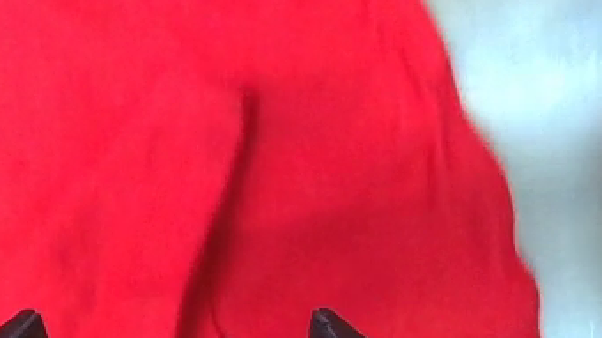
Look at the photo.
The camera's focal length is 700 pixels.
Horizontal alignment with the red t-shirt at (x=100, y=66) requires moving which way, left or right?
The answer is left.

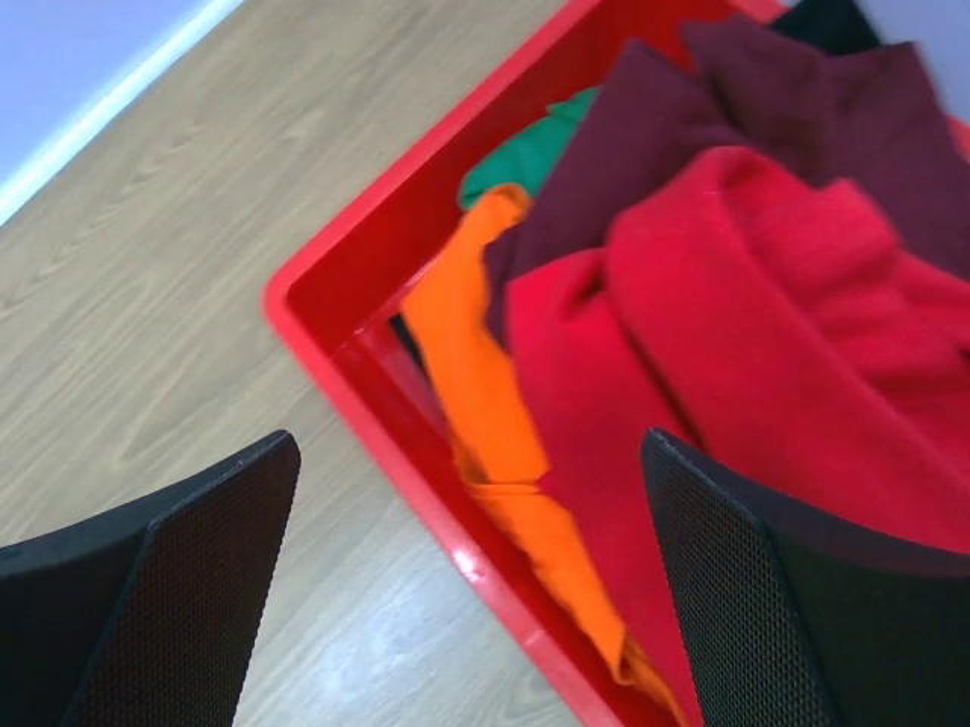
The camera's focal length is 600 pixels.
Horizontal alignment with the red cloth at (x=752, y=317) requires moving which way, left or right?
The answer is right.

